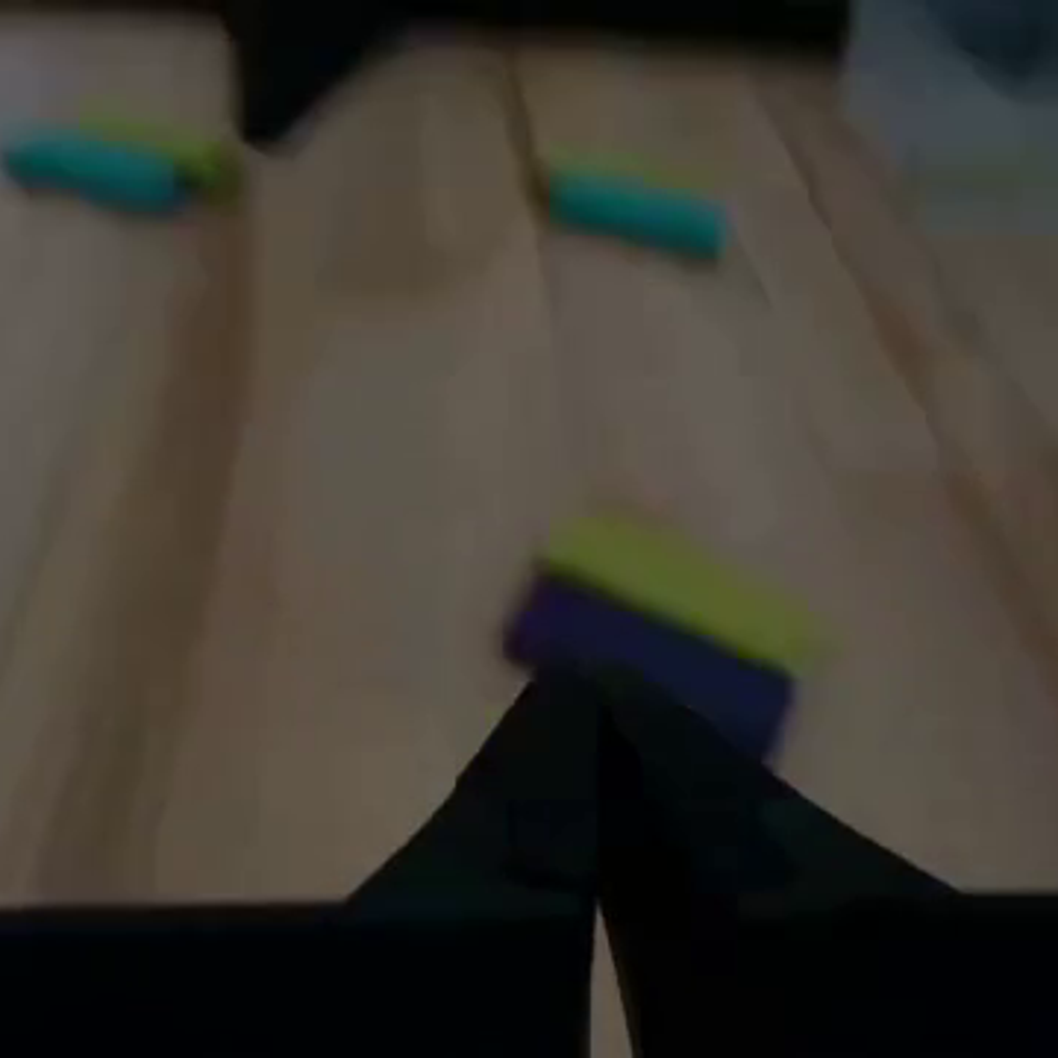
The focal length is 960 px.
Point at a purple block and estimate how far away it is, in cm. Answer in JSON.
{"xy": [577, 630], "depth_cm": 25.3}
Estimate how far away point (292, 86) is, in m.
0.216
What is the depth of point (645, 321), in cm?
37.5
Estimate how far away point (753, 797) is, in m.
0.071
